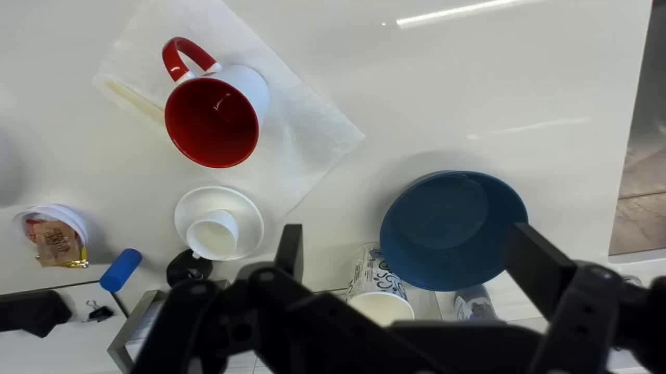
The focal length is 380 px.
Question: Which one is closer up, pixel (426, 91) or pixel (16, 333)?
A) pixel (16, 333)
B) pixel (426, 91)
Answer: B

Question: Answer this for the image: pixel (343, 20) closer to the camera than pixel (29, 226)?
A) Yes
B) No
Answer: A

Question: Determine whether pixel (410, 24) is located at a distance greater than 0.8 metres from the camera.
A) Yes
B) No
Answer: B

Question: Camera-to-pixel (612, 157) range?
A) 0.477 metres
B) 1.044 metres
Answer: A

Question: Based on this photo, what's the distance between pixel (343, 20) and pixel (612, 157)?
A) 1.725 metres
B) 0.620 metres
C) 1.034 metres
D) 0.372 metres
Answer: D

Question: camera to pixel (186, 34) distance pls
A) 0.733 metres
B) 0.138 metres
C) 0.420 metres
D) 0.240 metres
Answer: C

